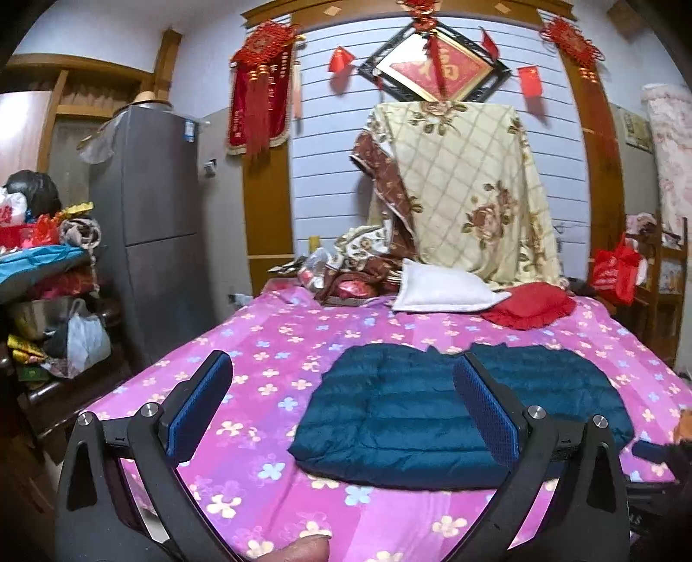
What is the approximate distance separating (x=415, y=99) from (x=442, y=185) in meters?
0.531

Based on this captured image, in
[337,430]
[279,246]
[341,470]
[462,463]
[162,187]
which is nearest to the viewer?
[462,463]

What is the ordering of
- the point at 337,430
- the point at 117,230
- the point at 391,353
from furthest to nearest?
the point at 117,230 → the point at 391,353 → the point at 337,430

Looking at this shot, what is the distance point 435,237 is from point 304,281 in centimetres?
65.3

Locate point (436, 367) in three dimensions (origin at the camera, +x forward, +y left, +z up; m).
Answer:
(0.407, -0.155, -0.140)

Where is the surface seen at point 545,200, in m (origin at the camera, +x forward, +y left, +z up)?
(0.912, -0.921, 0.374)

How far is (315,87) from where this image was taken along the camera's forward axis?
4.153 ft

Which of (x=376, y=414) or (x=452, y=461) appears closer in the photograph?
(x=452, y=461)

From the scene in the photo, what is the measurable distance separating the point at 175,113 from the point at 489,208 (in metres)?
1.681

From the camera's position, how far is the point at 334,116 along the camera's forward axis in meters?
1.293

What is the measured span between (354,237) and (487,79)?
121.4cm

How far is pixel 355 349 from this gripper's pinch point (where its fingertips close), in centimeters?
40.0

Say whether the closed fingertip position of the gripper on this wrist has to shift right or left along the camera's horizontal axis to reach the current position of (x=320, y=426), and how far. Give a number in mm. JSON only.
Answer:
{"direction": "left", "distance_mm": 29}

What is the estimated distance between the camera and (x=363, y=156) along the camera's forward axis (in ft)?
3.664

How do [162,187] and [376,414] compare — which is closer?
[376,414]

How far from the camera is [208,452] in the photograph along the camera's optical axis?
32.8 centimetres

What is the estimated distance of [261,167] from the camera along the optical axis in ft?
4.708

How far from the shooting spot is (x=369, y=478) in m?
0.270

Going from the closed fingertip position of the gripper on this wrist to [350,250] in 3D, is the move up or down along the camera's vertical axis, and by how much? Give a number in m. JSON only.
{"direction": "up", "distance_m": 0.187}

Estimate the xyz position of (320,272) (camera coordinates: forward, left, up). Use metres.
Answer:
(1.213, 0.101, 0.048)

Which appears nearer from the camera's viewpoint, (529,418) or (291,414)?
(529,418)

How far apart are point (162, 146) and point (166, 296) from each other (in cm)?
78.7

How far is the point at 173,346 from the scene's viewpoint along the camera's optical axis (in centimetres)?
121.2

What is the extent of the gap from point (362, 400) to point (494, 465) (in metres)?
0.214

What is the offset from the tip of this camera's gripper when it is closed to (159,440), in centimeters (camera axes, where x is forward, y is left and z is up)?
(-7.6, 5.4, -1.2)

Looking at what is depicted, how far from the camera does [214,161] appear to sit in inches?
61.33

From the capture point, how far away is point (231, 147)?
4.723ft
